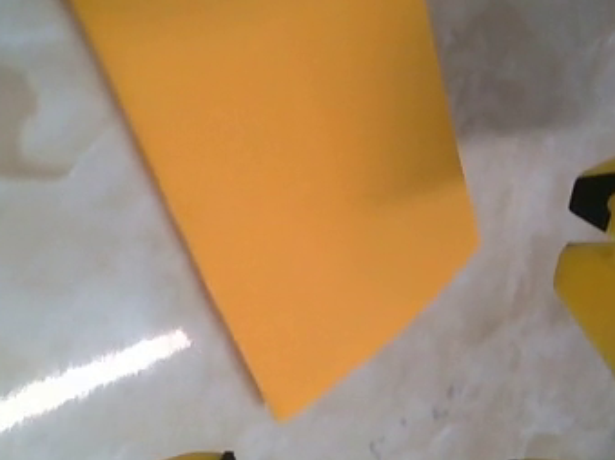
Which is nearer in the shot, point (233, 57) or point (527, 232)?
point (233, 57)

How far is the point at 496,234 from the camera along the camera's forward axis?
0.946 feet

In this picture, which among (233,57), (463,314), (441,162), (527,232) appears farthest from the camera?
(527,232)

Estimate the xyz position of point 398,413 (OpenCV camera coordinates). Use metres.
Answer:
(0.034, 0.069, 0.266)

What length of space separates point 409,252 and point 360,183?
3.8 centimetres

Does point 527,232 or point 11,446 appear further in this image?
point 527,232

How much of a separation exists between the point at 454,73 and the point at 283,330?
4.29 inches

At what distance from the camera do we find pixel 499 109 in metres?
0.272

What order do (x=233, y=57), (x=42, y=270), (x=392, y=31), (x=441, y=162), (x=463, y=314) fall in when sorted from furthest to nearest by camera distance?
1. (x=463, y=314)
2. (x=441, y=162)
3. (x=392, y=31)
4. (x=233, y=57)
5. (x=42, y=270)

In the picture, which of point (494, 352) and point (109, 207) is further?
point (494, 352)

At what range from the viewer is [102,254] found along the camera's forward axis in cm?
17.3

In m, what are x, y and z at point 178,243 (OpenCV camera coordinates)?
(-0.033, 0.003, 0.187)

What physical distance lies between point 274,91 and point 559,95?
0.159 m

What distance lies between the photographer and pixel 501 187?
0.931ft

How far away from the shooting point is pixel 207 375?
202 millimetres

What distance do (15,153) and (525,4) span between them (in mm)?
198

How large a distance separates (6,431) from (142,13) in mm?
100

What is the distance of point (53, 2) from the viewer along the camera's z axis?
0.154 m

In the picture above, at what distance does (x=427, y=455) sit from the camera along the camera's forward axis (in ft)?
0.937

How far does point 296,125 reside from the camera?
0.673ft

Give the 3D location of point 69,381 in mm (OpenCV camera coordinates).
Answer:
(-56, 36, 174)

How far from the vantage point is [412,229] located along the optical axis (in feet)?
0.816

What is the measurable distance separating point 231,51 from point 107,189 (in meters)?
0.048
